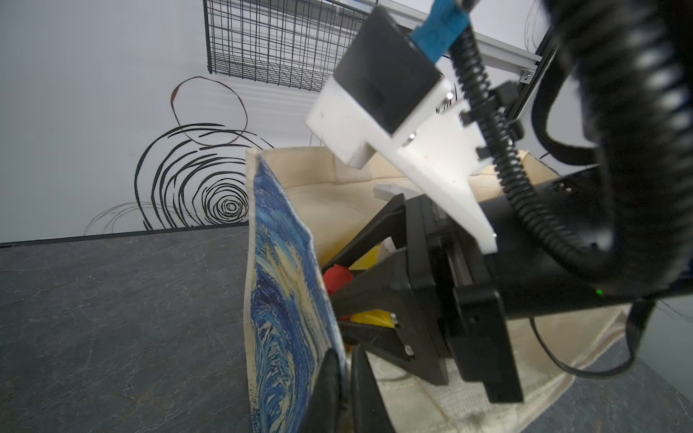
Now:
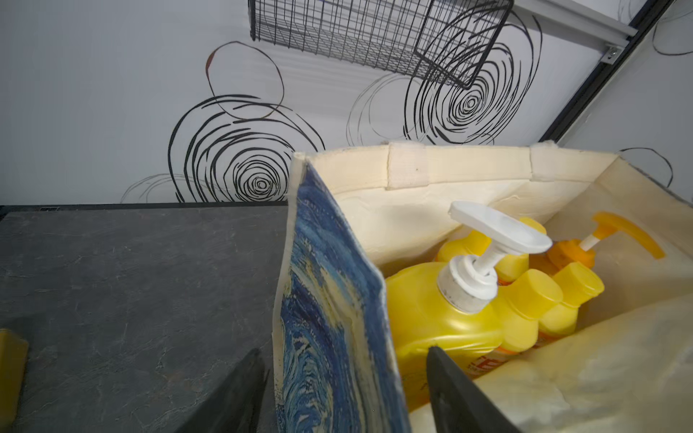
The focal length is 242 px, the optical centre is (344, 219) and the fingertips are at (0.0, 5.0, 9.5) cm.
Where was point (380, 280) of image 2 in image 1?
[309, 234]
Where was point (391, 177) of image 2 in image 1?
[338, 173]
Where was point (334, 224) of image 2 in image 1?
[280, 202]
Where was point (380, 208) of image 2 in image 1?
[331, 201]
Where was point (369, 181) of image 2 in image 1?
[318, 176]
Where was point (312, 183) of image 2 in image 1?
[263, 172]
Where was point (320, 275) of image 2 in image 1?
[276, 253]
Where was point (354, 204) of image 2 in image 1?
[307, 196]
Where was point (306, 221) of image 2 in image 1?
[263, 208]
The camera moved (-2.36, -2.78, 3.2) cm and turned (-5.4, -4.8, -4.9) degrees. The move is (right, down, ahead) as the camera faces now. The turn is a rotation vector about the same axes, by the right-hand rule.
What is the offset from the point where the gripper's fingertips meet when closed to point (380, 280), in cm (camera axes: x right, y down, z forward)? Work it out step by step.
In image 1: (309, 234)
Lens distortion: small
Corrected for the turn = (309, 234) rotated by (5.4, 4.8, 4.9) degrees = (329, 209)
Shift in y = 209 - 280 = -71 px
Pixels from centre = 209 - 219 = -10 px
Depth = (focal length * move down - pixels from centre * move ahead) / shift = (242 * (-2.78) - (-10) * 3.2) / (-71) = (-672.76 - (-32)) / (-71) = -640.76 / (-71) = 9.0 cm
Right of the camera: about 1.4 cm
Down from the camera: about 2.1 cm
From the fingertips = (right, down, depth) - fingertips = (1.4, 2.1, 9.0) - (0.0, 5.0, 9.5) = (1.4, -2.9, -0.5) cm
Between the fingers? no
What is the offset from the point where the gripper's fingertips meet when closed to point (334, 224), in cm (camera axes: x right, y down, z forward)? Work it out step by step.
In image 1: (280, 202)
Lens distortion: small
Corrected for the turn = (280, 202) rotated by (5.4, 4.8, 4.9) degrees = (303, 175)
Shift in y = 175 - 224 = -49 px
Pixels from centre = 175 - 219 = -44 px
Depth = (focal length * move down - pixels from centre * move ahead) / shift = (242 * (-2.78) - (-44) * 3.2) / (-49) = (-672.76 - (-140.8)) / (-49) = -531.96 / (-49) = 10.9 cm
Right of the camera = (x - centre x) * depth / focal length = (334 - 344) * 10.9 / 242 = -0.5 cm
Down from the camera = (y - centre y) * depth / focal length = (224 - 219) * 10.9 / 242 = 0.2 cm
From the fingertips = (right, down, depth) - fingertips = (-0.5, 0.2, 10.9) - (0.0, 5.0, 9.5) = (-0.5, -4.8, 1.4) cm
Between the fingers? no
